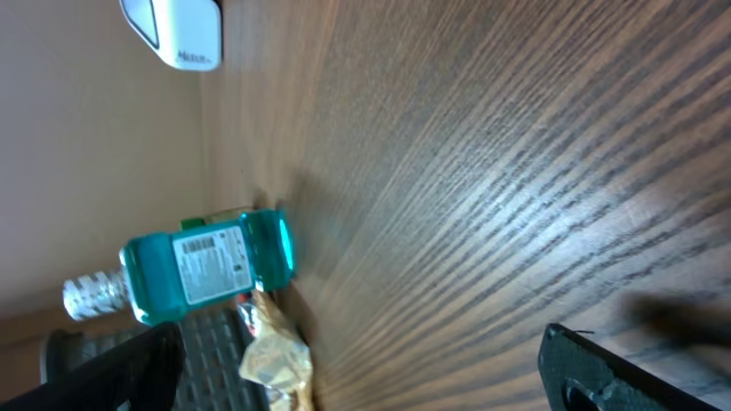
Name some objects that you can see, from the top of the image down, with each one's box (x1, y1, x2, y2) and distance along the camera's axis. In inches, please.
- teal mouthwash bottle: [64, 209, 295, 325], 11.9 in
- crumpled plastic wrapper: [239, 291, 314, 411], 13.4 in

